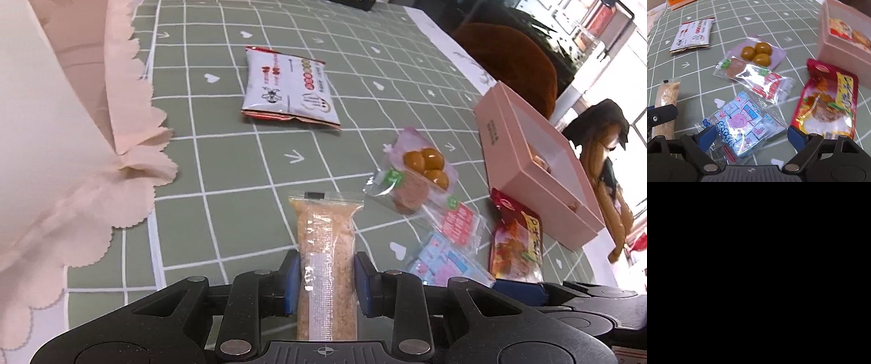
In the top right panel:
(1) Estimate, in the real 3D scene, the distance from the red snack pouch at pixel <828, 103> to the red label at pixel <759, 79>.
(A) 47 mm
(B) 102 mm
Solution: (B) 102 mm
(2) Report the depth value at the red snack pouch at pixel <828, 103>.
(A) 168 mm
(B) 82 mm
Solution: (A) 168 mm
(3) Of the two, the red label at pixel <759, 79> and the blue cartoon-pig candy packet at pixel <742, 121>, which one is farther back?
(A) the red label
(B) the blue cartoon-pig candy packet
Solution: (A) the red label
(4) Which object lies further away from the lens, the spot at <716, 10> or the pink box at pixel <860, 58>?
(A) the pink box at pixel <860, 58>
(B) the spot at <716, 10>
Solution: (B) the spot at <716, 10>
(5) how far is the spot at <797, 79> from the blue cartoon-pig candy packet at pixel <742, 121> in real life
(A) 115 mm
(B) 263 mm
(C) 174 mm
Solution: (A) 115 mm
(6) Determine the distance from the pink box at pixel <860, 58> to the spot at <716, 10>.
(A) 716 mm
(B) 2872 mm
(C) 1434 mm
(D) 357 mm
Solution: (D) 357 mm
